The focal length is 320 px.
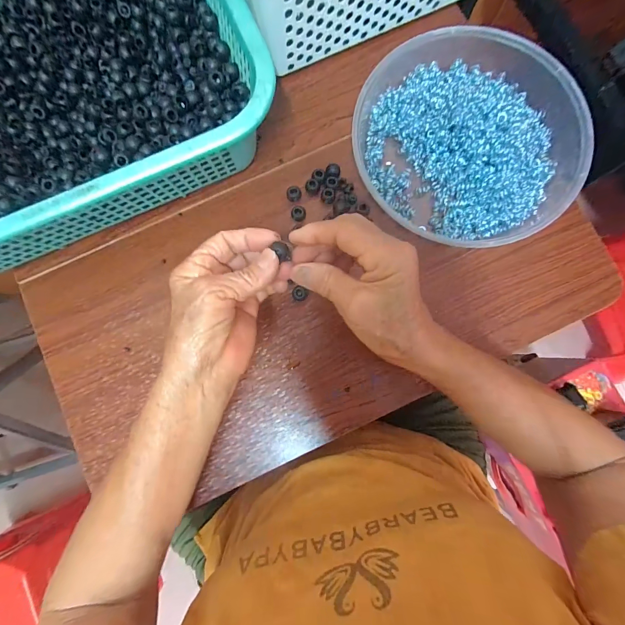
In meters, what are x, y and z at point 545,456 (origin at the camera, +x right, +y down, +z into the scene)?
(0.176, 0.109, 0.240)

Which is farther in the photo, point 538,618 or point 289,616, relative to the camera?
point 289,616

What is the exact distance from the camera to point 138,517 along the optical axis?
0.718 feet

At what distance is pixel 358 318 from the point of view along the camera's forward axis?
0.681 feet

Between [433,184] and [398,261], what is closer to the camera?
[398,261]

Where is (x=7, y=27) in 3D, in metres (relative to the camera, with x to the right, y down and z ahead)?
(-0.300, -0.281, 0.312)

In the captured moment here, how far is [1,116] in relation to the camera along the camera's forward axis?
0.32 metres

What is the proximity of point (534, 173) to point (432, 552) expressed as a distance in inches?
13.81

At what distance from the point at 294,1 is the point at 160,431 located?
37.1cm

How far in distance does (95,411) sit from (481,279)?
0.41 meters

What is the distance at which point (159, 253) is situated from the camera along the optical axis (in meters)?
0.34

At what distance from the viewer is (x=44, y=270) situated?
1.100 ft

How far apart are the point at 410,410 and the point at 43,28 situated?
0.62 m

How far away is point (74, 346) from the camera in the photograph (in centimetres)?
33.0

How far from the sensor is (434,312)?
326mm

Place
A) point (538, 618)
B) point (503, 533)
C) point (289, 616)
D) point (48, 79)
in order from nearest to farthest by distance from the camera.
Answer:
point (538, 618) < point (289, 616) < point (503, 533) < point (48, 79)

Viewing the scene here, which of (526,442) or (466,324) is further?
(466,324)

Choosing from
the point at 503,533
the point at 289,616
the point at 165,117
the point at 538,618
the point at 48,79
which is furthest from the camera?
the point at 48,79

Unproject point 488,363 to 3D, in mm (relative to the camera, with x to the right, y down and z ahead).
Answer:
(131, 38, 238)

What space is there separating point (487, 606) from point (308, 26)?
476 millimetres

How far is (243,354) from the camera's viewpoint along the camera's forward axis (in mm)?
234

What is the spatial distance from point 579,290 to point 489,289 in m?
0.09

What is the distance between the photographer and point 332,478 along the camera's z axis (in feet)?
1.06
